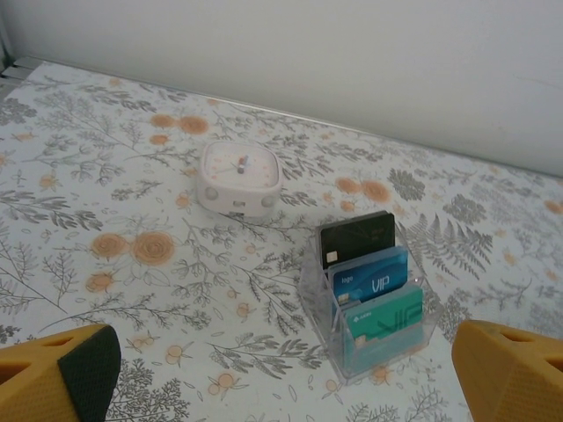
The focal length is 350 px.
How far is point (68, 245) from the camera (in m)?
0.32
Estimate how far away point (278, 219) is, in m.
0.40
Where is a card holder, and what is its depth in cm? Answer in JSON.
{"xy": [407, 323], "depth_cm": 32.1}
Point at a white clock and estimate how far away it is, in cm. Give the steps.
Position in the image: (239, 176)
Edges: (198, 173), (280, 185)
Span in pixels = √((280 - 198)² + (185 - 173)²) = 83 px
Actual span ≈ 8.7 cm
Distance = focal length · actual span / span in pixels = 350 · 8.7 / 83 = 36.7 cm
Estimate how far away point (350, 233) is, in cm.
31.9
